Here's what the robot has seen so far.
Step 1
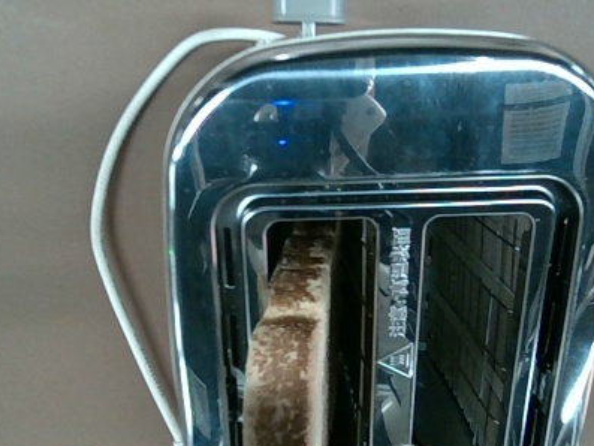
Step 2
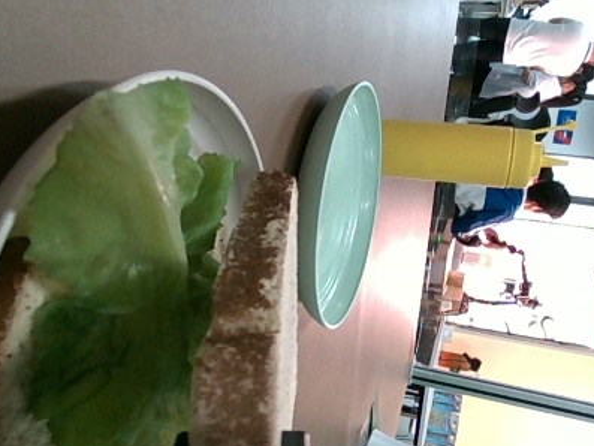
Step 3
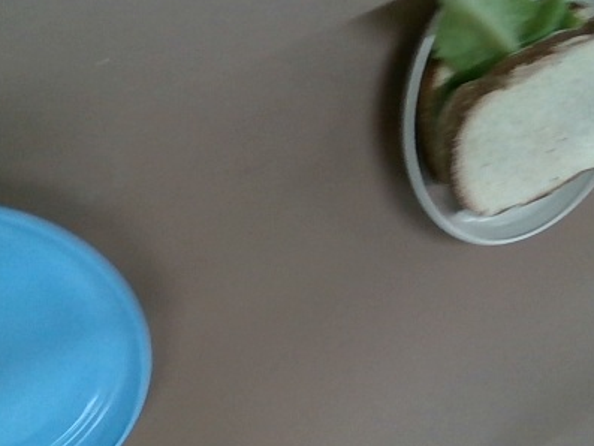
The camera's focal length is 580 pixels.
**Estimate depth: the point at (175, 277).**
34 cm or so.

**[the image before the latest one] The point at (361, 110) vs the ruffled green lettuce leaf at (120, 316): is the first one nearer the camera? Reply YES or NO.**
NO

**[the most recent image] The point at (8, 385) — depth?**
Looks like 31 cm.

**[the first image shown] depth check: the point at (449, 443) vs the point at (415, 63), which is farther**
That would be the point at (449, 443).

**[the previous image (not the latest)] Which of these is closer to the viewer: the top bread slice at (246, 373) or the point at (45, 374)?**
The top bread slice at (246, 373) sits closer.

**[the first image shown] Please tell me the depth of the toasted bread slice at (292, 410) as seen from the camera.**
Roughly 16 cm.

